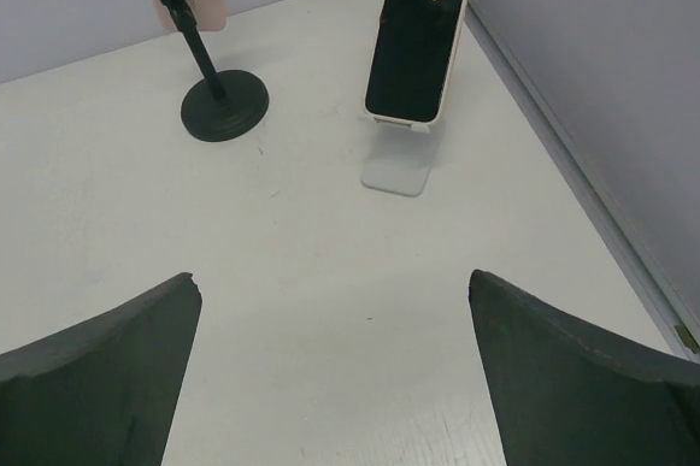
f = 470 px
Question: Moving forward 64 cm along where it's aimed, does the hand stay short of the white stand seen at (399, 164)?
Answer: nope

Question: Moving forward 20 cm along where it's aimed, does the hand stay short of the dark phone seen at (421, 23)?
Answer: yep

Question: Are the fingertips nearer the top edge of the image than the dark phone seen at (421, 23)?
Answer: nope

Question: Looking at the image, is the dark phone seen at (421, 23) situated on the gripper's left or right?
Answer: right

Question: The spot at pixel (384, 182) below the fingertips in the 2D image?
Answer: nope

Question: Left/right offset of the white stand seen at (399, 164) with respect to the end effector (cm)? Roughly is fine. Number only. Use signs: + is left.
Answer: -7

